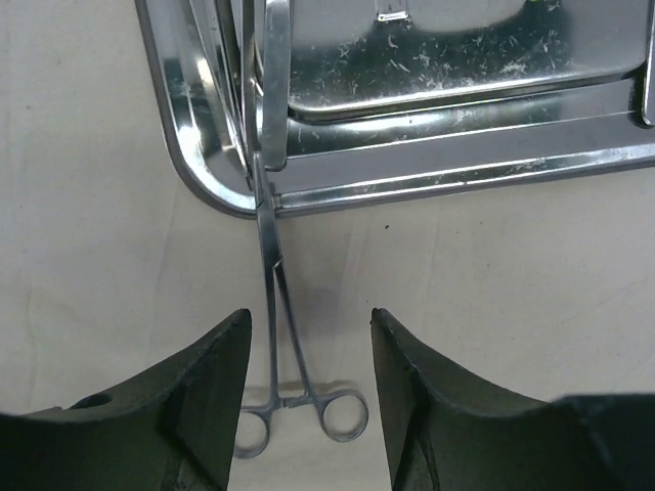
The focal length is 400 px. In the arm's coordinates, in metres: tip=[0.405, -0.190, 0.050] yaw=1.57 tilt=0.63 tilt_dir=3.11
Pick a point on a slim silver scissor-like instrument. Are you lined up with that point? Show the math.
Slim silver scissor-like instrument: pixel (271, 153)
Spot straight below the gripper: (313, 289)
Error right in the picture ~ -0.016 m
Error up in the picture ~ 0.059 m
Picture right, in the arm's axes = (cos(yaw), sin(yaw)) = (cos(1.57), sin(1.57)) = (0.001, 1.000)
Picture up, in the arm's axes = (-sin(yaw), cos(yaw)) = (-1.000, 0.001)
Move = error right * picture right + error up * picture up = -0.016 * (0.001, 1.000) + 0.059 * (-1.000, 0.001) = (-0.059, -0.016) m
Target = tip + move = (0.405, -0.190) + (-0.059, -0.016) = (0.346, -0.206) m
Length of the move = sqrt((-0.059)**2 + (-0.016)**2) = 0.061 m
Lined up (within 0.02 m)? 0.061 >= 0.02, so no
